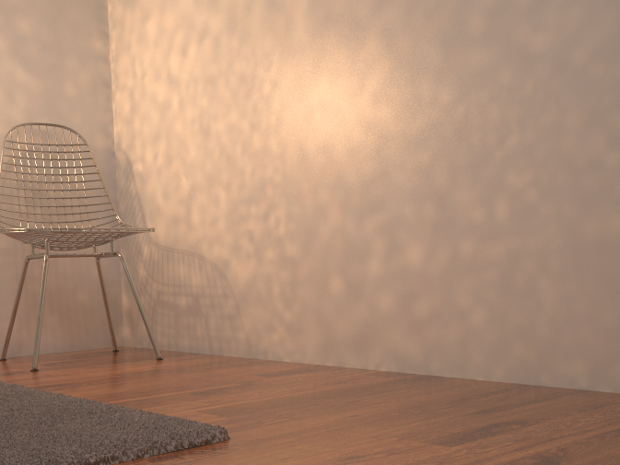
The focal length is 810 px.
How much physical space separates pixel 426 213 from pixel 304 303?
0.55m

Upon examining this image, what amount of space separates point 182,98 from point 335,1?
2.62 feet

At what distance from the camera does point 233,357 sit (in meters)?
2.84

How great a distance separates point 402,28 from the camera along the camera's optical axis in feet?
7.72

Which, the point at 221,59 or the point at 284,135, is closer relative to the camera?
the point at 284,135

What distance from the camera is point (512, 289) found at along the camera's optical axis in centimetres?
208

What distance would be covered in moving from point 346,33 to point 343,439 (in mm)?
1433

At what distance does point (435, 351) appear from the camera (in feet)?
7.35

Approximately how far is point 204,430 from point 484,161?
1095 mm

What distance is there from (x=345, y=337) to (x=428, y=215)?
47cm

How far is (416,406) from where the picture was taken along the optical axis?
5.73 feet

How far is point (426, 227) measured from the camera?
2.27 meters

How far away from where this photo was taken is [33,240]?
2.80 m

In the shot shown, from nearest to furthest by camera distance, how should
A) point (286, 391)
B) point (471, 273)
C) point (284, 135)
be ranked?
1. point (286, 391)
2. point (471, 273)
3. point (284, 135)

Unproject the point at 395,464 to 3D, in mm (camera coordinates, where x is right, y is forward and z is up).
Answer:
(133, 1225, -354)

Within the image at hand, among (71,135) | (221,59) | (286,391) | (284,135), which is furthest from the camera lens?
(71,135)

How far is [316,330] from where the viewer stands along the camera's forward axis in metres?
2.57

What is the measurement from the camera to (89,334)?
3.30 metres

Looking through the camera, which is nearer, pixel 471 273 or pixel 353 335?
pixel 471 273

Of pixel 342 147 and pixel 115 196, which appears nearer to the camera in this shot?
pixel 342 147

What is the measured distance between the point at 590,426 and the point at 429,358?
30.8 inches

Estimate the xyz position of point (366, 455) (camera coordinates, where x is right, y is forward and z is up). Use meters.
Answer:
(0.09, 1.29, -0.36)

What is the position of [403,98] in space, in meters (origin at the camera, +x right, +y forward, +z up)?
(0.25, 2.34, 0.36)
